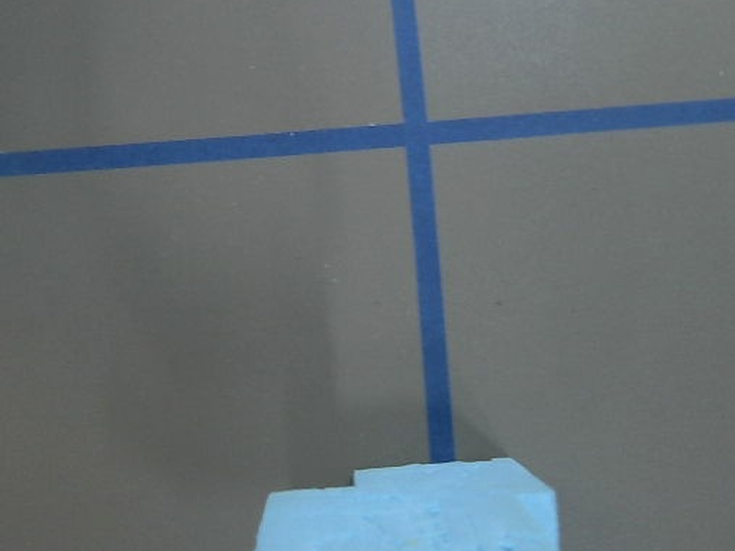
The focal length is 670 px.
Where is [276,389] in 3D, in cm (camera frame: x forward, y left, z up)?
(26.3, 3.6, -4.4)

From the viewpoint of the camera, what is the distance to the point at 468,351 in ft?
0.874

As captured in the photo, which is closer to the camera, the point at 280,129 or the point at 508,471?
the point at 508,471

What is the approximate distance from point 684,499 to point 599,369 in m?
0.058

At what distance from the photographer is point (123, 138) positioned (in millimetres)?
268

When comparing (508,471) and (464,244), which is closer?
(508,471)

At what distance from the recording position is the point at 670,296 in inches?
10.65

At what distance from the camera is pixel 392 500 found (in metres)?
0.209

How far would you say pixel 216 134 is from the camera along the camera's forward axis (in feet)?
0.884

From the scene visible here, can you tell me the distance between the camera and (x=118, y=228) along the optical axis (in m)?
0.265

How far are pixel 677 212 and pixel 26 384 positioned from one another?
266mm

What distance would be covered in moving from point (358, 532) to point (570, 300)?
0.130m

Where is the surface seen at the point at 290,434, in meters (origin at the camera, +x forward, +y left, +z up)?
(0.262, 0.030, -0.061)

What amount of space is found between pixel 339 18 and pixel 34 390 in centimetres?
19.2

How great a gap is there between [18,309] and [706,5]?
30.6 centimetres

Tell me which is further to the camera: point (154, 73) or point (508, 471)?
point (154, 73)

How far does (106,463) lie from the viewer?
25.8 cm

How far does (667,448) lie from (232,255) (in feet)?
0.608

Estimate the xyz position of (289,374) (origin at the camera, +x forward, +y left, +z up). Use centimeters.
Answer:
(26.3, 3.1, -3.9)

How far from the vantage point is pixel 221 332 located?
0.865 ft

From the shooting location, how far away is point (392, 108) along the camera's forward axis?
272 millimetres
